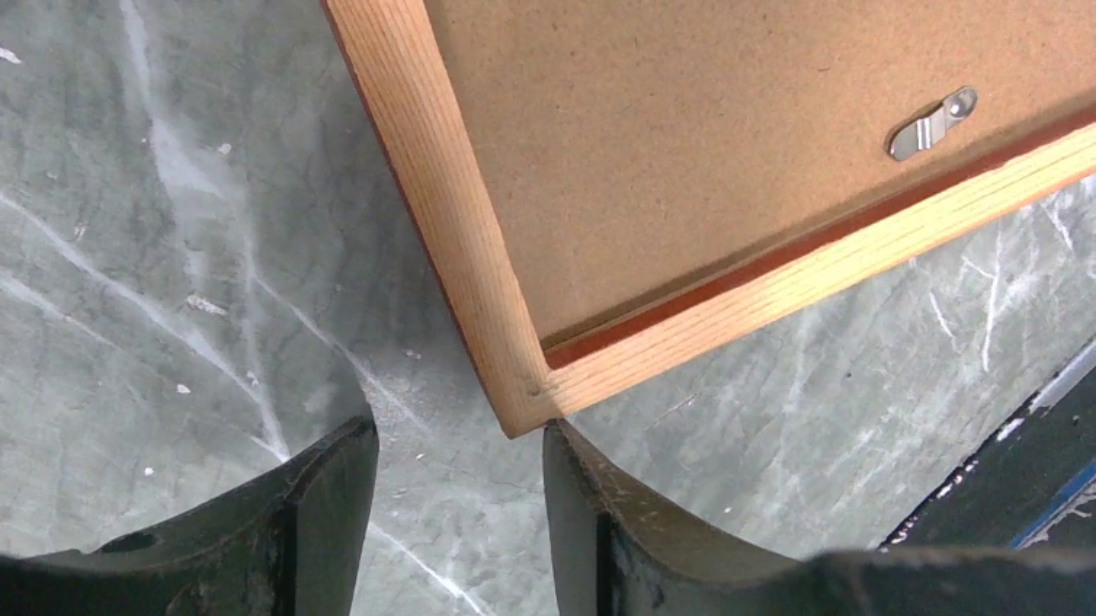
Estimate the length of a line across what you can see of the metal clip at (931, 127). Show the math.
Real size: about 2.4 cm
Opposite edges: (890, 155), (976, 97)
Size in pixels = sqrt((976 - 890)^2 + (155 - 97)^2) = 104 px
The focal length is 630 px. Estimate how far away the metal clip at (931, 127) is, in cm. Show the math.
Depth = focal length * real size / size in pixels = 630 * 2.4 / 104 = 14.5 cm
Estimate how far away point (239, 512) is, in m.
0.087
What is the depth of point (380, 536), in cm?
16.9
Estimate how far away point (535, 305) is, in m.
0.143
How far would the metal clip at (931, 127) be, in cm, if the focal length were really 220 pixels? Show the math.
Depth = focal length * real size / size in pixels = 220 * 2.4 / 104 = 5.1 cm
